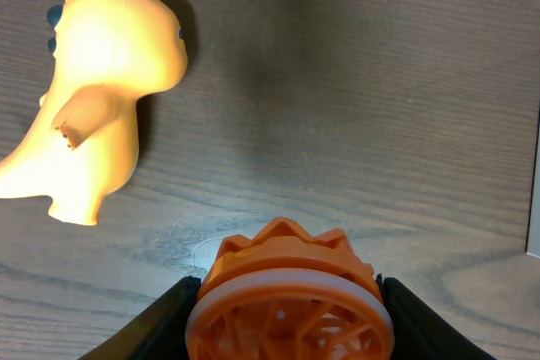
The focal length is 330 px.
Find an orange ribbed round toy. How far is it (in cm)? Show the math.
Location: (288, 306)
Edge pixels: (201, 289), (377, 289)
Apparent size = 377 - 201 = 176 px
Real size ≈ 4.1 cm
Depth = focal length * real size / apparent size = 330 * 4.1 / 176 = 7.7 cm
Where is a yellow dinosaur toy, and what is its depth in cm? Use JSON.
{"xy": [119, 50], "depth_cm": 17.1}
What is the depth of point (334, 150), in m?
0.24
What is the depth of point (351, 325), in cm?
7.3
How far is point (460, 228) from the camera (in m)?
0.26
